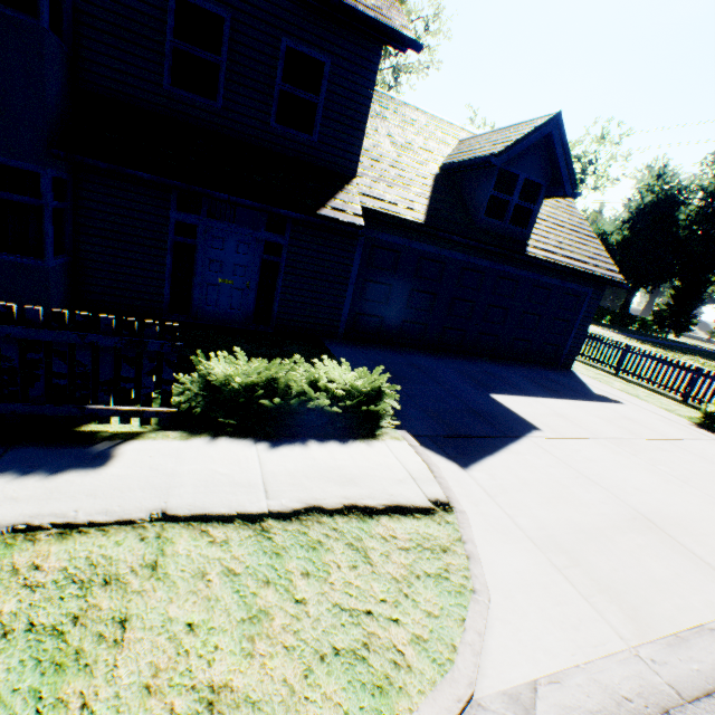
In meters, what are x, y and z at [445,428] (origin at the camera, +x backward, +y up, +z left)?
(-6.00, -1.19, -1.47)

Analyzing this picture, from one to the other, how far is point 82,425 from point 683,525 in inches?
295

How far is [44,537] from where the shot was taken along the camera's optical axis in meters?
2.52

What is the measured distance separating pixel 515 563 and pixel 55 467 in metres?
4.30

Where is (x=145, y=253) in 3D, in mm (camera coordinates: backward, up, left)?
(-7648, 2235, 4529)

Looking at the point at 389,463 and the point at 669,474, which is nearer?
the point at 389,463

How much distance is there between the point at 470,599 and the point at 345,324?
7.69 meters

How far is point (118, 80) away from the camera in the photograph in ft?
21.5

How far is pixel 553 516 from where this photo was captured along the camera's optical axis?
4.22 m

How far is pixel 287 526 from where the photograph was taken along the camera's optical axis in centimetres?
312

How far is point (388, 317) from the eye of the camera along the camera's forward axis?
10.3 meters

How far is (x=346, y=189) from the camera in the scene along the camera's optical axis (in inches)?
324

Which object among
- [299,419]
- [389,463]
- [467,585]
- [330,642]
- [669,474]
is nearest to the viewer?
[330,642]

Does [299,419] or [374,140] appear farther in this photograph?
[374,140]

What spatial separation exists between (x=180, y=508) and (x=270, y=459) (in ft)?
3.54

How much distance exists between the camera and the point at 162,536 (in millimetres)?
2744

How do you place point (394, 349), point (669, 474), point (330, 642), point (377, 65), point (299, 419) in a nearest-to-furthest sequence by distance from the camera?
point (330, 642) < point (299, 419) < point (669, 474) < point (377, 65) < point (394, 349)

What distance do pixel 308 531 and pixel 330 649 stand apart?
37.8 inches

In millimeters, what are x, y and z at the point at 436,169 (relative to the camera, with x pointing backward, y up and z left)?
(-11242, 5920, -2477)

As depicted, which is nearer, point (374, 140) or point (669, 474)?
point (669, 474)

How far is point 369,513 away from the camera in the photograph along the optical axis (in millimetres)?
3508

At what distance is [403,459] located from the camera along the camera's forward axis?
460 cm

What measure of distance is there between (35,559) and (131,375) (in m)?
1.89
